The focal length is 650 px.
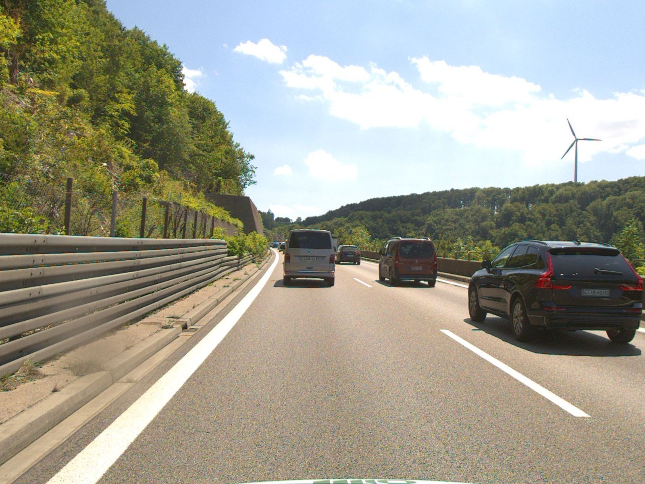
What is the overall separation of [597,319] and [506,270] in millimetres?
3145

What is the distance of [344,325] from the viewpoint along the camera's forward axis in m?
12.2

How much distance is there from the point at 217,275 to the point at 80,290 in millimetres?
14299

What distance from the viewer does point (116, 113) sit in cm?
5763

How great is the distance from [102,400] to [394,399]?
284 cm

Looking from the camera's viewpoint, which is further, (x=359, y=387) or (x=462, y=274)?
(x=462, y=274)

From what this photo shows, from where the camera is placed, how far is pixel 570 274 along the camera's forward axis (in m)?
9.64

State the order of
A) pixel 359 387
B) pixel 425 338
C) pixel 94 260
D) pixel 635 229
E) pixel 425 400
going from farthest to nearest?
pixel 635 229
pixel 425 338
pixel 94 260
pixel 359 387
pixel 425 400

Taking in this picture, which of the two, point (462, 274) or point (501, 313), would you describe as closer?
point (501, 313)

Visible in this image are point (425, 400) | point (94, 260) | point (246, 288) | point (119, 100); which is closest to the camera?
point (425, 400)

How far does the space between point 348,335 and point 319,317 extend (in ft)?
8.54

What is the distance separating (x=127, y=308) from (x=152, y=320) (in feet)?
4.24

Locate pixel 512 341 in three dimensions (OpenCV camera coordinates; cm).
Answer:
(309, 154, 1056)

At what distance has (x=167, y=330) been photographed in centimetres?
1044

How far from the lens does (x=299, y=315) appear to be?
13642 millimetres

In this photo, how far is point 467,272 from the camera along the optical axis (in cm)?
3111

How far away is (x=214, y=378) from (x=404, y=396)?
2.22m

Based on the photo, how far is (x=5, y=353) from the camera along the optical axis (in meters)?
5.99

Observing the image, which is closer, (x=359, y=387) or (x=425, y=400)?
(x=425, y=400)

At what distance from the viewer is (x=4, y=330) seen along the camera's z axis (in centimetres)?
610

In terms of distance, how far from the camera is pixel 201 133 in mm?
77377

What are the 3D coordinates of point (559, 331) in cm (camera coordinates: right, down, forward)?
(369, 133, 1010)

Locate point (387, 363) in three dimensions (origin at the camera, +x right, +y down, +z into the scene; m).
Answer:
(0.85, 1.50, 8.47)
